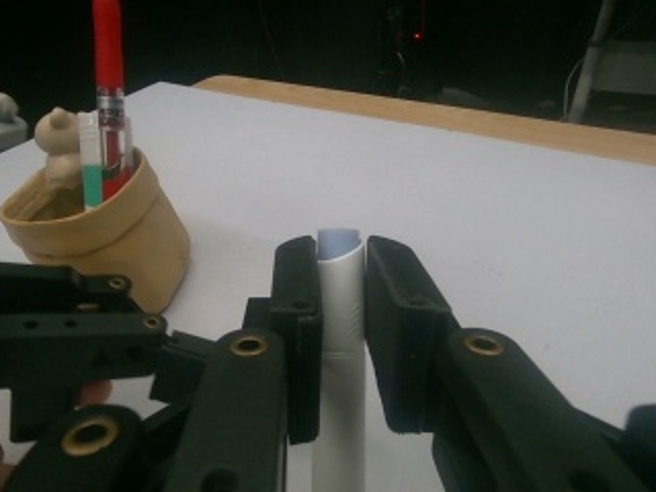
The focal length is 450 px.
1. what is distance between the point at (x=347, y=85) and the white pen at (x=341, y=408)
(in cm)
158.8 centimeters
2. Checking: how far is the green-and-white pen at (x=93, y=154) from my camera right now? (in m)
0.216 meters
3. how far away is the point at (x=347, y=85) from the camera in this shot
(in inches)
61.3 inches
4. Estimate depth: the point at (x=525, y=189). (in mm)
319 millimeters
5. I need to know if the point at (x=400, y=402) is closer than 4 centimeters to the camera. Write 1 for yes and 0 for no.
0
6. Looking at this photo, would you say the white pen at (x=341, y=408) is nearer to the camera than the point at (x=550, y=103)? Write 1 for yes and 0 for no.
1
